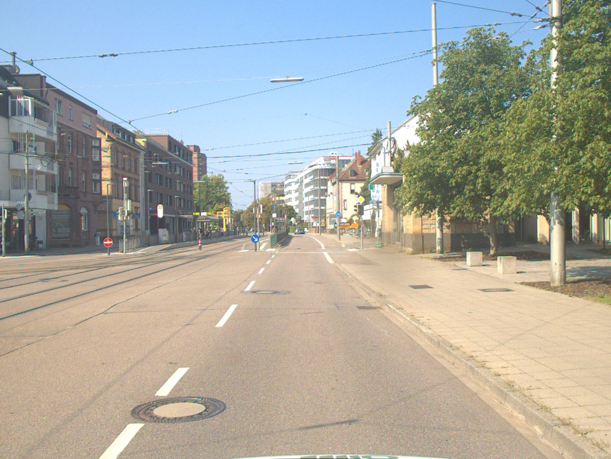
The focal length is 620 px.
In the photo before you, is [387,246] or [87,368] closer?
[87,368]

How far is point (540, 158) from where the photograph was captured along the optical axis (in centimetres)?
1352

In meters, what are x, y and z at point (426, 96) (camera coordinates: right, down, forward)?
(5.19, -5.44, 26.33)

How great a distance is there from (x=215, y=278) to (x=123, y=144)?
6296cm

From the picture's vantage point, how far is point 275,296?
14.7 metres

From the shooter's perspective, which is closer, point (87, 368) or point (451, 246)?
point (87, 368)

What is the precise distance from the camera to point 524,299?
12.3 metres

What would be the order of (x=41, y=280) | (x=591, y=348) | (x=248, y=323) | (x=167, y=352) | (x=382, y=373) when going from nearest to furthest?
1. (x=382, y=373)
2. (x=591, y=348)
3. (x=167, y=352)
4. (x=248, y=323)
5. (x=41, y=280)

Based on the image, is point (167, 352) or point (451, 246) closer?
point (167, 352)

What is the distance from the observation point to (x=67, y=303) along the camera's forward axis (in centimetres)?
1429

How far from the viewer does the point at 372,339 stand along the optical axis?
29.3ft

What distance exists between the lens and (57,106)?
196 ft

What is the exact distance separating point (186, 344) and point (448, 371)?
3661 mm

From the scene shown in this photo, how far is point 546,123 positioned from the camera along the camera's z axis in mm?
14375

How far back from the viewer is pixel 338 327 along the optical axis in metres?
10.1

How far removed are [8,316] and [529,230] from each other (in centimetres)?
2988

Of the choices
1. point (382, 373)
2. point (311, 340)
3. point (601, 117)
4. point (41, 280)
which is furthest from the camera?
point (41, 280)

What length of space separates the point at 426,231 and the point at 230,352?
2588 cm

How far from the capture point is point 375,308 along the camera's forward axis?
12.7 meters

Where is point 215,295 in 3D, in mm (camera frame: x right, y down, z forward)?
(-2194, 1524, 15067)

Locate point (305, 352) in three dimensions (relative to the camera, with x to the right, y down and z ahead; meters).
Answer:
(0.00, 1.51, 8.01)

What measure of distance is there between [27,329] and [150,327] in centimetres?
213

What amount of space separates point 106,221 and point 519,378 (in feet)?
247
